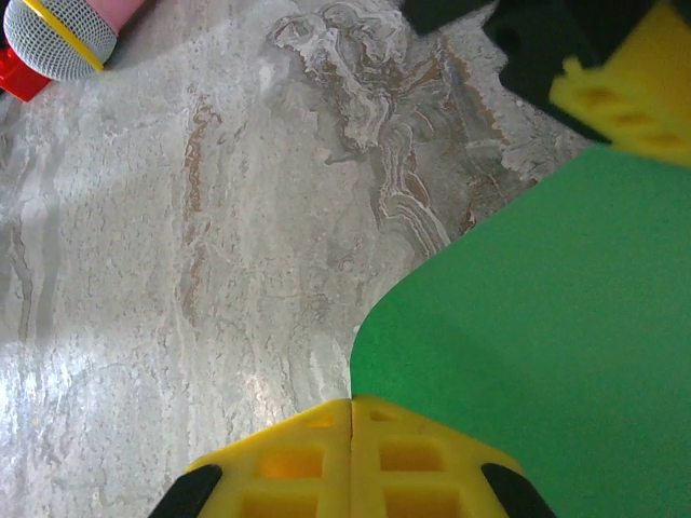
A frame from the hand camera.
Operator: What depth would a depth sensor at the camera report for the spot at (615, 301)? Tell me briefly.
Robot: Depth: 10.4 centimeters.
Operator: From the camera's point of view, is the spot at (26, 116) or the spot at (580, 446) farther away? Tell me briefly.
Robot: Probably the spot at (26, 116).
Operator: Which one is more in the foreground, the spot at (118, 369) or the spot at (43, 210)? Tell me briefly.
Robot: Should be the spot at (118, 369).
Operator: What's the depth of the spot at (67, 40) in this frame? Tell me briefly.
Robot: Maybe 24.0 centimeters.
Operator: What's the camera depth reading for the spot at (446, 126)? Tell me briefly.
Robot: 16.5 centimeters or so.
